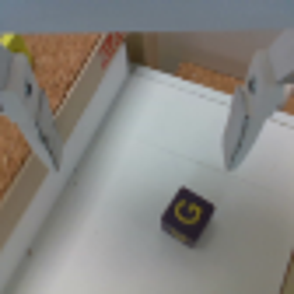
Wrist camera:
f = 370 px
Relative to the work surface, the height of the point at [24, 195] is nine centimetres.
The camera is thirty-four centimetres above the work surface.
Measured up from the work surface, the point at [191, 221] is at four centimetres.
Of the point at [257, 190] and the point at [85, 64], the point at [257, 190] is lower.
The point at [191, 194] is four centimetres above the work surface.
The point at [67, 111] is ten centimetres above the work surface.
